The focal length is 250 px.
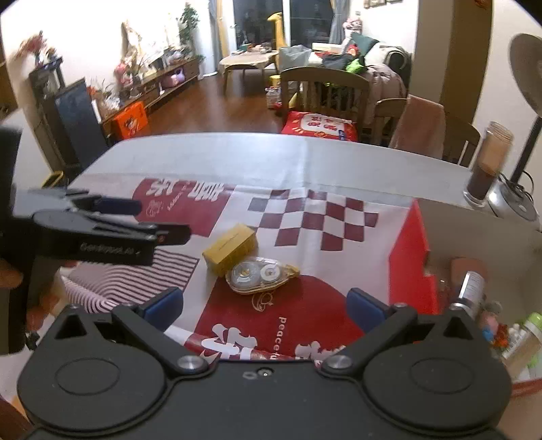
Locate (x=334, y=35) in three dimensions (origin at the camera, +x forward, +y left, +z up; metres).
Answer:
(3.259, -1.173, 3.400)

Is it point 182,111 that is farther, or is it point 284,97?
point 182,111

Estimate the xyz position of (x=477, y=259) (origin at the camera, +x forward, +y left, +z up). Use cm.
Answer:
(26.6, -30.2, -3.9)

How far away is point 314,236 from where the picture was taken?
0.34 meters

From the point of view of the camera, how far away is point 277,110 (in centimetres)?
242.2

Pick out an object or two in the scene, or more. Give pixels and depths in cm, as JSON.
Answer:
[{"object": "dispenser", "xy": [261, 275], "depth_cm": 29.9}, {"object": "box", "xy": [231, 247], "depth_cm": 31.2}]

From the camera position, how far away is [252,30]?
3430mm

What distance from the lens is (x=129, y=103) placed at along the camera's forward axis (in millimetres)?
2275

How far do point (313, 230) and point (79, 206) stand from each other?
28.8cm

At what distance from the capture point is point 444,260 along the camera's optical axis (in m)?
0.29

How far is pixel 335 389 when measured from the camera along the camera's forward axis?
4.6cm

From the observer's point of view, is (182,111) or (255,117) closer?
(255,117)

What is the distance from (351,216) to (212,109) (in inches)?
110.04

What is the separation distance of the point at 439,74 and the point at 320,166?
1.81m

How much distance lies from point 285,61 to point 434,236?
2.34 m

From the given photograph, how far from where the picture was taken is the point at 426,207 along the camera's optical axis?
9.94 inches

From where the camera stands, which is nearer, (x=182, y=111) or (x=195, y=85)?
(x=182, y=111)

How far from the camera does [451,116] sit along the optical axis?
0.67 m
